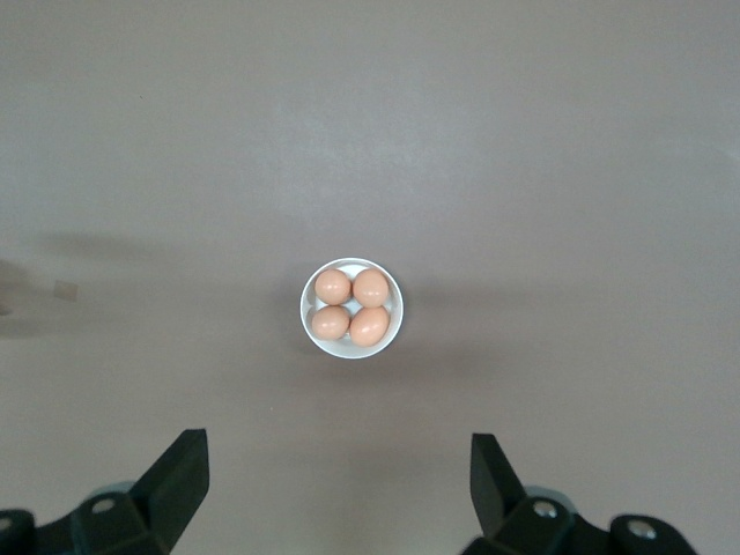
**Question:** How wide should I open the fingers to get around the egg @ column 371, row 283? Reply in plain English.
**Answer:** It measures about 40 millimeters.

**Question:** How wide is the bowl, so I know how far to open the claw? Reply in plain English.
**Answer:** Somewhere near 120 millimeters.

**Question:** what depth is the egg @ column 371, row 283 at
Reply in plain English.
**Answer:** Around 510 millimeters.

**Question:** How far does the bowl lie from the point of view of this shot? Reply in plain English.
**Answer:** It's roughly 532 millimeters from the lens.

